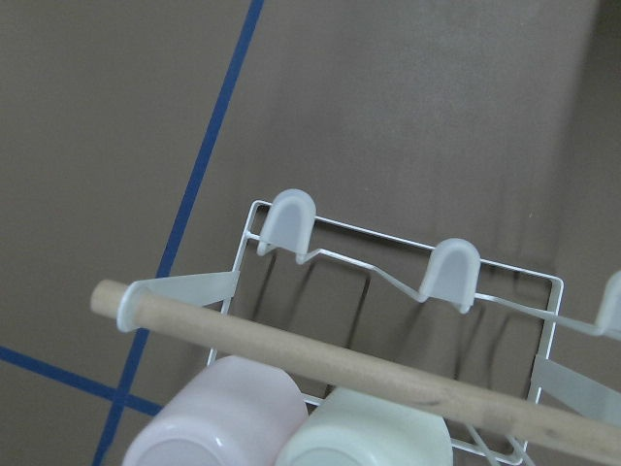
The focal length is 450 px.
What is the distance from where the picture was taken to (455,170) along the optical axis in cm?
33.6

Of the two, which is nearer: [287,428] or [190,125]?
[287,428]

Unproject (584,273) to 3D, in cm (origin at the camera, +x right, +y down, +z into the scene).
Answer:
(19.7, 3.0, 32.3)

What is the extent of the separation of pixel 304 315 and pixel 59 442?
21.2cm

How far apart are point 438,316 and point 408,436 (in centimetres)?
14.2

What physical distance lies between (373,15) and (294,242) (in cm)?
24.7

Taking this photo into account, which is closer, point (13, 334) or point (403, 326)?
point (403, 326)

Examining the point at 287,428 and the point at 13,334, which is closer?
the point at 287,428

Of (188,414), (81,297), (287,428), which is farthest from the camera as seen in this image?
(81,297)

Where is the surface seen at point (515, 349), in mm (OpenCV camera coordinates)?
(147, 85, 323)

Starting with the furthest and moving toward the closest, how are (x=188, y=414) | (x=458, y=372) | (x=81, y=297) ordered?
(x=81, y=297) → (x=458, y=372) → (x=188, y=414)

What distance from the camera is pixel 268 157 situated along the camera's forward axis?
1.141 ft

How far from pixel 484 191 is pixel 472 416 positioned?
21.3 centimetres

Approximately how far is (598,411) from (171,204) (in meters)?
0.307

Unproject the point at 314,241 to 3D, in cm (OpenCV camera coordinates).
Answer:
(0.2, 0.7, 33.8)

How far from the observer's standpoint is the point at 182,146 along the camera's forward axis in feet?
1.160

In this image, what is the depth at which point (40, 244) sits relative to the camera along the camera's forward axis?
0.356 m

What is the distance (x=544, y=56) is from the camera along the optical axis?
0.339 meters

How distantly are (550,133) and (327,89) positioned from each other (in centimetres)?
17.0

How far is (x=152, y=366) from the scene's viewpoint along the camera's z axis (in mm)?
342

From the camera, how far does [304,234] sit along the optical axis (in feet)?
0.601

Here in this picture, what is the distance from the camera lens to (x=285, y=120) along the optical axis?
13.75 inches

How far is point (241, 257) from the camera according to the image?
339 mm
